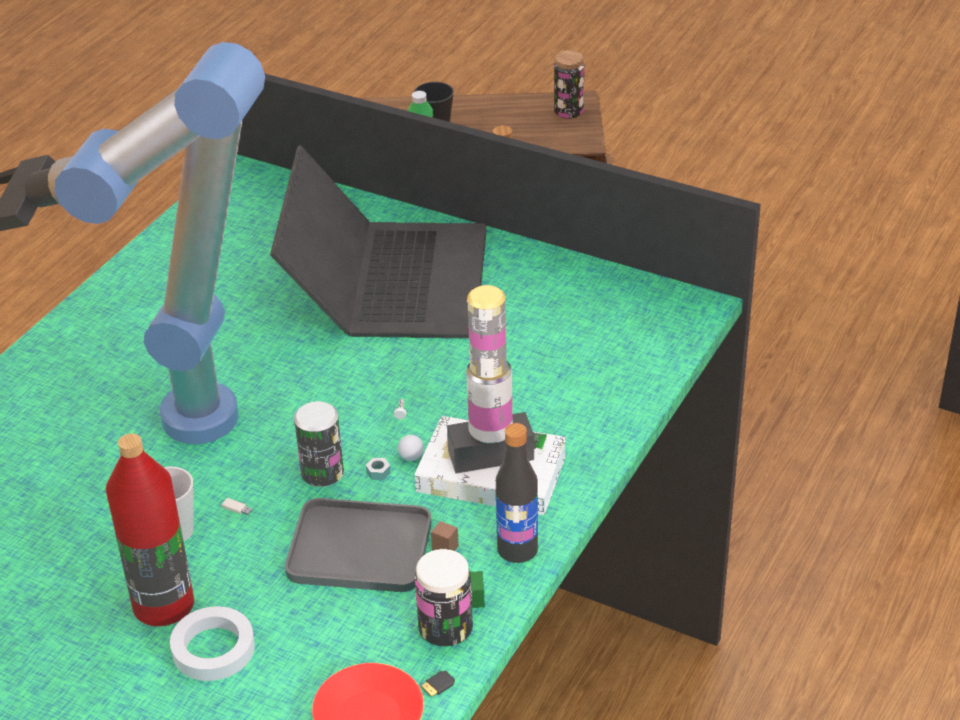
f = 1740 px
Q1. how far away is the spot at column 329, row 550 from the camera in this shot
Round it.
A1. 8 ft

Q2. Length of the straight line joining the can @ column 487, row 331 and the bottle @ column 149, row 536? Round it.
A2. 2 ft

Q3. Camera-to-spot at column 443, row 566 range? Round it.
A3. 8 ft

